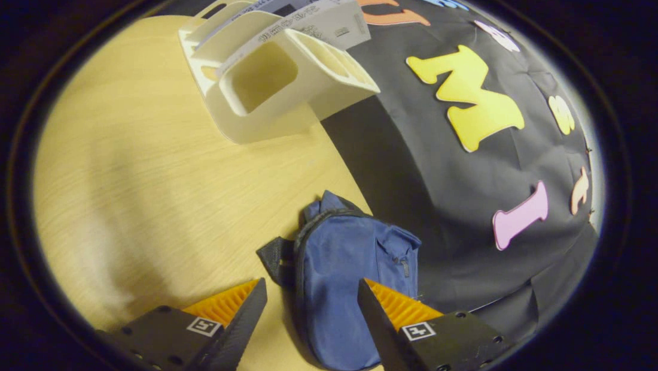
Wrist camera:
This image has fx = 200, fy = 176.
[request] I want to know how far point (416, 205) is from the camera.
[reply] Approx. 55.1 cm.
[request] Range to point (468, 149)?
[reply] Approx. 48.7 cm.
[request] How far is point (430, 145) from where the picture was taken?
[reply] Approx. 52.1 cm.
